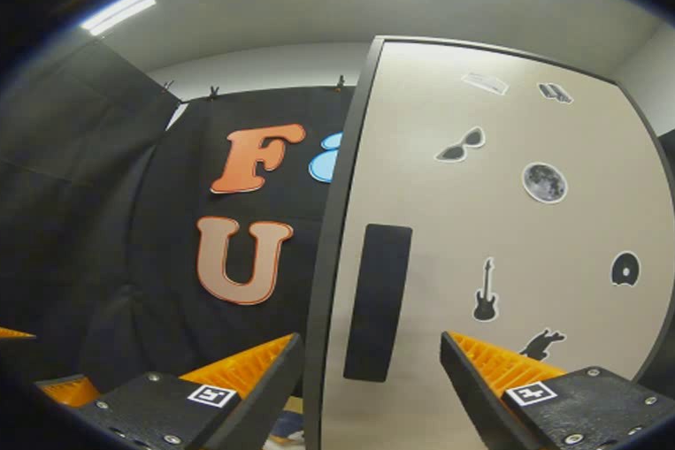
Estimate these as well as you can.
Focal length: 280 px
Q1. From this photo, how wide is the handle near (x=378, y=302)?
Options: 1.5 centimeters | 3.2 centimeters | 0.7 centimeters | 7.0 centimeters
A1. 3.2 centimeters

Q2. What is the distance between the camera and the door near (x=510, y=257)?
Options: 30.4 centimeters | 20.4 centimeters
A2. 20.4 centimeters

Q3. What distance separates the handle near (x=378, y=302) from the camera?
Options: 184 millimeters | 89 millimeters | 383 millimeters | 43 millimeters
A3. 184 millimeters

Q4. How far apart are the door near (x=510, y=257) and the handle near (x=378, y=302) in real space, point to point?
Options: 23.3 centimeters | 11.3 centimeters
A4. 11.3 centimeters

